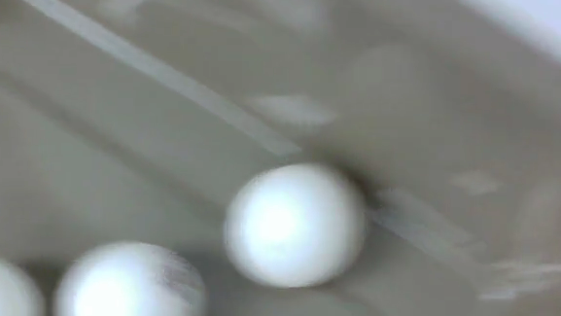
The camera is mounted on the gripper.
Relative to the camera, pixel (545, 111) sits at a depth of 231 mm.
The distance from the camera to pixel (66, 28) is 310 mm.
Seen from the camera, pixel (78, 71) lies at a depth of 307 mm.
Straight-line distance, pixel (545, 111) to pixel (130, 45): 145 mm.
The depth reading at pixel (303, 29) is 271 mm.
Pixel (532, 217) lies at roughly 278 mm from the camera.
